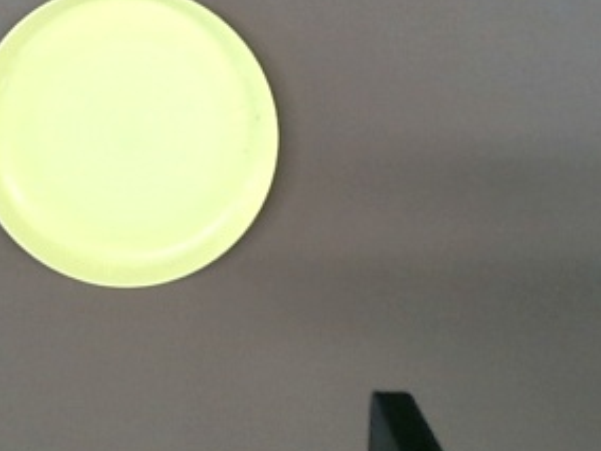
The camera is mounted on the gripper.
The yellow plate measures 18.6 cm across.
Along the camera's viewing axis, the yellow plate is 50.7 cm out.
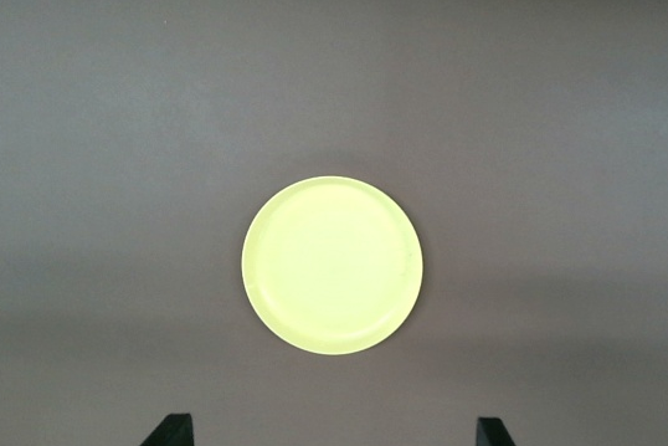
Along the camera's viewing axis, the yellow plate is 50.6 cm out.
